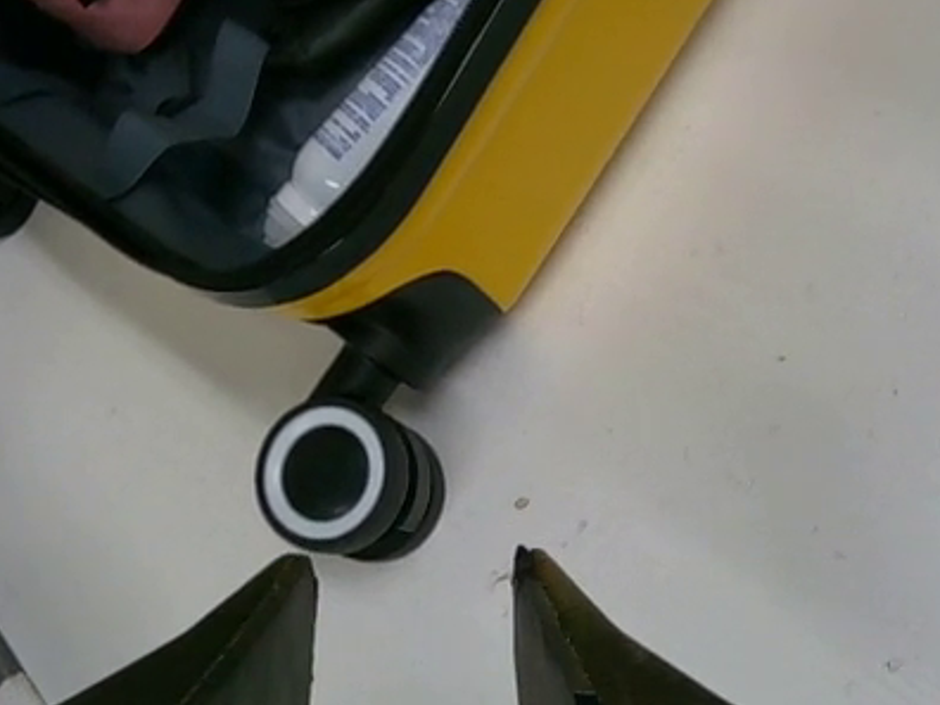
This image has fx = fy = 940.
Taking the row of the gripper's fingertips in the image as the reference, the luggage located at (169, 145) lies above it.
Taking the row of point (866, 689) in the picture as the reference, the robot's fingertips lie above it.
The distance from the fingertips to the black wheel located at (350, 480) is 166 millimeters.
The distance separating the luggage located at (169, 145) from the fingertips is 251 millimeters.
